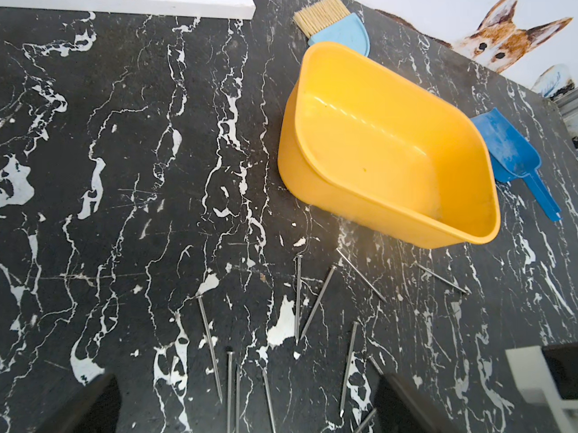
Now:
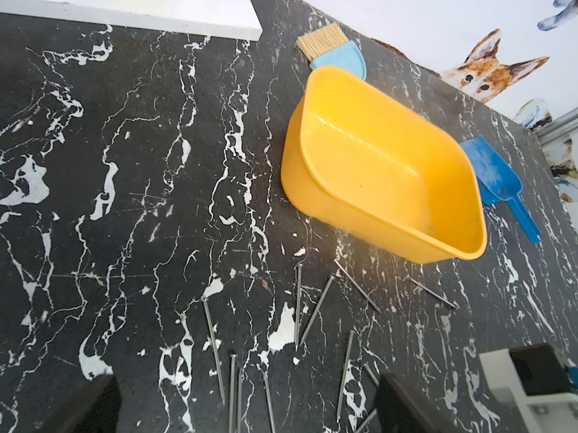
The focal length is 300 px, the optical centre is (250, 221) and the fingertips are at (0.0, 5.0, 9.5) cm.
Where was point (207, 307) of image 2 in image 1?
[202, 304]
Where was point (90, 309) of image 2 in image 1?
[81, 311]
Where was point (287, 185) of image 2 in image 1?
[284, 172]
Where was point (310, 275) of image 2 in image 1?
[311, 266]
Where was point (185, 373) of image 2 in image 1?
[181, 373]
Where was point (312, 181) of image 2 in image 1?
[309, 169]
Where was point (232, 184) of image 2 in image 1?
[226, 174]
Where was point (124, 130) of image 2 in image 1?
[110, 123]
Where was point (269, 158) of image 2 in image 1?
[265, 144]
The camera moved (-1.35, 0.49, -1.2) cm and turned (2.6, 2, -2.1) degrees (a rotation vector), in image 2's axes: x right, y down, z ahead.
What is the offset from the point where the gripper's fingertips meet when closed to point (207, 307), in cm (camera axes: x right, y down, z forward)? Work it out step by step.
Same point in image 1: (202, 304)
Lens distortion: small
With the camera's turn undone = (202, 304) rotated by (-2.6, -2, 2.1) degrees = (187, 317)
Shift in x = 187 - 207 = -20 px
Pixels from centre = 187 - 250 = -63 px
Depth = (focal length * move right - pixels from centre * move ahead) / shift = (300 * (-1.35) - (-63) * (-1.2)) / (-20) = (-405 - 75.6) / (-20) = -480.6 / (-20) = 24.0 cm
Right of the camera ≈ -3.5 cm
Down from the camera ≈ 6.5 cm
Offset = (right, down, depth) - fingertips = (-3.5, 6.5, 24.0) - (0.0, 5.0, 9.5) = (-3.5, 1.5, 14.5) cm
Between the fingers? no
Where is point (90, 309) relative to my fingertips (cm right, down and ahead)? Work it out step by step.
Same point in image 1: (81, 311)
Lens distortion: small
With the camera's turn undone = (81, 311) rotated by (-2.6, -2, 2.1) degrees = (61, 321)
Shift in x = 61 - 90 = -29 px
Pixels from centre = 61 - 250 = -189 px
Depth = (focal length * move right - pixels from centre * move ahead) / shift = (300 * (-1.35) - (-189) * (-1.2)) / (-29) = (-405 - 226.8) / (-29) = -631.8 / (-29) = 21.8 cm
Right of the camera ≈ -11.6 cm
Down from the camera ≈ 6.1 cm
Offset = (right, down, depth) - fingertips = (-11.6, 6.1, 21.8) - (0.0, 5.0, 9.5) = (-11.6, 1.1, 12.3) cm
Between the fingers? no
